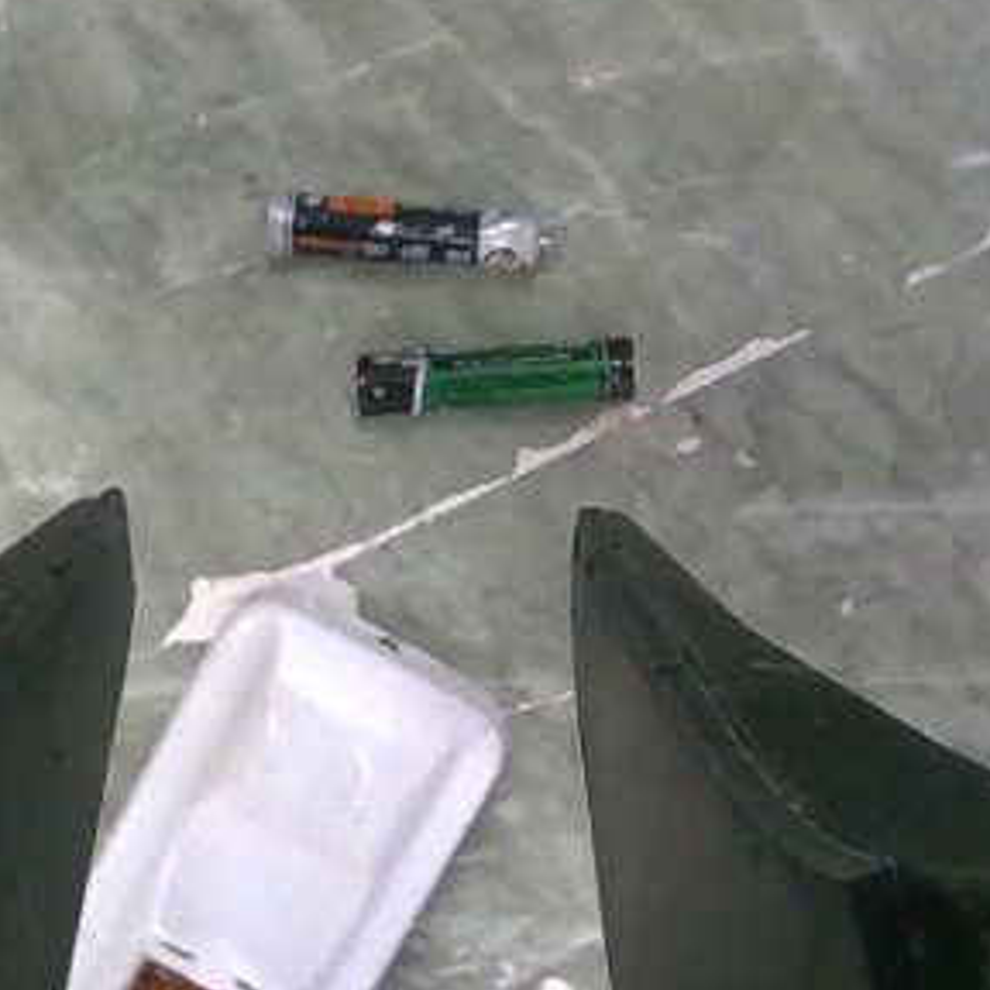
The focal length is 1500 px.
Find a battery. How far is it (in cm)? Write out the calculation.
Position in the image: (520, 376)
Opposite edges: (354, 385), (635, 368)
Size in the image = sqrt((635 - 354)^2 + (385 - 368)^2) = 282 px
Physical size: about 4.3 cm
Depth = focal length * physical size / size in the image = 1500 * 4.3 / 282 = 22.9 cm
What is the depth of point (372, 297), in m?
0.237
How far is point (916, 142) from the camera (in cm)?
22.7
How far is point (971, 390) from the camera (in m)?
0.231
